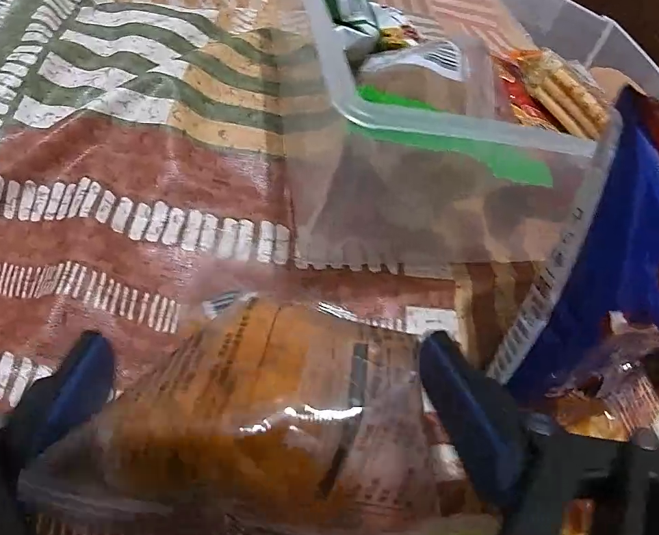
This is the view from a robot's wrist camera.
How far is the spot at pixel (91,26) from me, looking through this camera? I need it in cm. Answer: 15.9cm
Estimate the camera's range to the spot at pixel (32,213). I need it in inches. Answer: 4.8in
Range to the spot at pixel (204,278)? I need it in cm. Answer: 13.4cm
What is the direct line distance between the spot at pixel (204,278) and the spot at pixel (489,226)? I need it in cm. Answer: 9.7cm
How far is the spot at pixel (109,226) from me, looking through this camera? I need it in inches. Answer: 5.1in
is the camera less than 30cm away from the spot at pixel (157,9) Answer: yes
